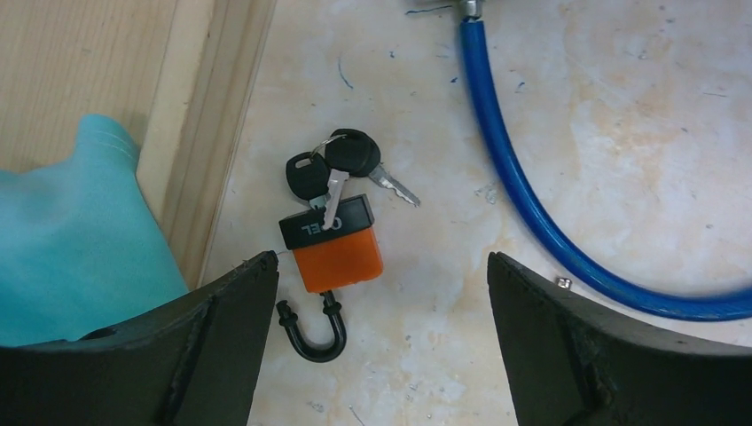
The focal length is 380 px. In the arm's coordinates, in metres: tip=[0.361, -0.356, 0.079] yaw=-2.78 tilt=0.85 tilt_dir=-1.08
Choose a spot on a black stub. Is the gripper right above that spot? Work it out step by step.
Black stub: pixel (301, 226)
Going straight down, the gripper lands at: (399, 245)
Error right in the picture ~ -0.045 m
Error up in the picture ~ 0.011 m
Picture right, in the arm's axes = (cos(yaw), sin(yaw)) = (cos(-2.78), sin(-2.78)) = (-0.935, -0.354)
Picture up, in the arm's axes = (-sin(yaw), cos(yaw)) = (0.354, -0.935)
Move = error right * picture right + error up * picture up = -0.045 * (-0.935, -0.354) + 0.011 * (0.354, -0.935) = (0.046, 0.006) m
New position = tip + move = (0.361, -0.356) + (0.046, 0.006) = (0.407, -0.350) m
Distance to move = sqrt(0.046**2 + 0.006**2) = 0.046 m
Lined up (within 0.02 m)? 0.046 >= 0.02, so no
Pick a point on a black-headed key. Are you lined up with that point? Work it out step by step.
Black-headed key: pixel (353, 153)
Going straight down, the gripper lands at: (399, 245)
Error right in the picture ~ -0.021 m
Error up in the picture ~ 0.047 m
Picture right, in the arm's axes = (cos(yaw), sin(yaw)) = (cos(-2.78), sin(-2.78)) = (-0.935, -0.354)
Picture up, in the arm's axes = (-sin(yaw), cos(yaw)) = (0.354, -0.935)
Move = error right * picture right + error up * picture up = -0.021 * (-0.935, -0.354) + 0.047 * (0.354, -0.935) = (0.036, -0.037) m
New position = tip + move = (0.361, -0.356) + (0.036, -0.037) = (0.397, -0.393) m
Distance to move = sqrt(0.036**2 + (-0.037)**2) = 0.052 m
Lined up (within 0.02 m)? 0.052 >= 0.02, so no
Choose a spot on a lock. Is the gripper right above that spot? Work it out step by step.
Lock: pixel (338, 255)
Going straight down, the gripper lands at: (399, 245)
Error right in the picture ~ -0.028 m
Error up in the picture ~ -0.003 m
Picture right, in the arm's axes = (cos(yaw), sin(yaw)) = (cos(-2.78), sin(-2.78)) = (-0.935, -0.354)
Picture up, in the arm's axes = (-sin(yaw), cos(yaw)) = (0.354, -0.935)
Move = error right * picture right + error up * picture up = -0.028 * (-0.935, -0.354) + (-0.003) * (0.354, -0.935) = (0.025, 0.013) m
New position = tip + move = (0.361, -0.356) + (0.025, 0.013) = (0.386, -0.343) m
Distance to move = sqrt(0.025**2 + 0.013**2) = 0.028 m
Lined up (within 0.02 m)? 0.028 >= 0.02, so no
